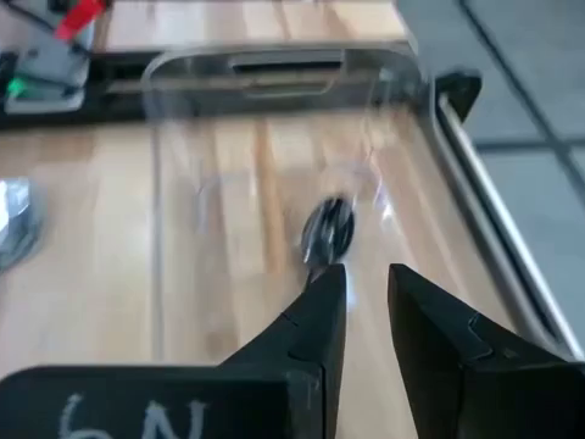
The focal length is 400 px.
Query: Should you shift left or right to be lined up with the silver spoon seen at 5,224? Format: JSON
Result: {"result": "left"}
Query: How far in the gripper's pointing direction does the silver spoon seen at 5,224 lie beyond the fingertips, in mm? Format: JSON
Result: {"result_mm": 129}
